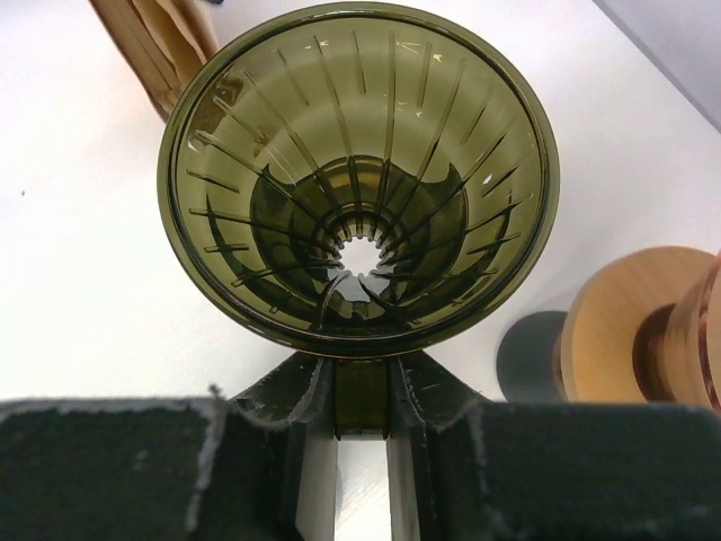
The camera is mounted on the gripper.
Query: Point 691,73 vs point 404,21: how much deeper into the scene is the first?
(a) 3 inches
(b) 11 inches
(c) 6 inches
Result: (b)
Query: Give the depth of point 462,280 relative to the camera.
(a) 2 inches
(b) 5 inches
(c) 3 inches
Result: (b)
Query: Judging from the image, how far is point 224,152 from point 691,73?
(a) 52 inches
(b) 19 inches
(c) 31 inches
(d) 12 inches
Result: (b)
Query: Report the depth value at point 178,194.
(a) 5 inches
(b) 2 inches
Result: (a)
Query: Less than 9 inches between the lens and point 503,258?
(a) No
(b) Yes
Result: (b)
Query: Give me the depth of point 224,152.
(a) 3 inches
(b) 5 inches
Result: (b)
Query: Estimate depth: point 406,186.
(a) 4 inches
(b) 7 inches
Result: (b)
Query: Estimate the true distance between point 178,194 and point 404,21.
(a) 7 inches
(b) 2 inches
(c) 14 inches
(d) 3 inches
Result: (d)
